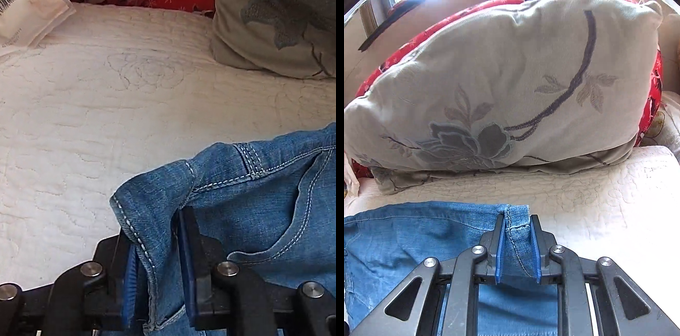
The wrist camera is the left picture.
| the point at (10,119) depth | 24.2 cm |
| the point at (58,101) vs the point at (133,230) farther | The point at (58,101) |
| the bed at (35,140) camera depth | 23.8 cm |
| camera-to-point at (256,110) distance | 26.3 cm |
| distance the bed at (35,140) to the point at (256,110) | 21.3 cm |
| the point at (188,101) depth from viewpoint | 26.2 cm |
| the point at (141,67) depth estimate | 27.4 cm |
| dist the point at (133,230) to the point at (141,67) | 21.7 cm |
